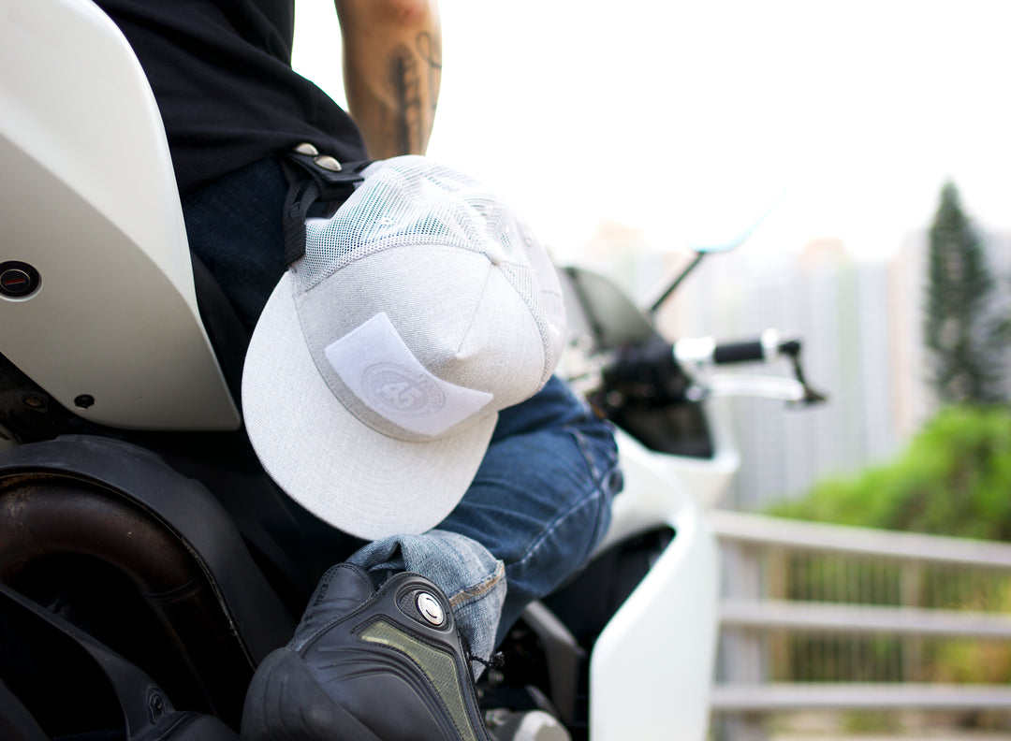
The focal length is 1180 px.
depth from camera for the grey trucker hat at [400, 348]
(in cm) Answer in a sentence.
The depth is 77 centimeters.
How long is the hat flat brim? (in cm) Tell me briefly.
About 17 centimeters.
Set the gripper width for the grey trucker hat at [400, 348]: how wide is it? (in cm) Answer in a sentence.
I'd estimate 18 centimeters.
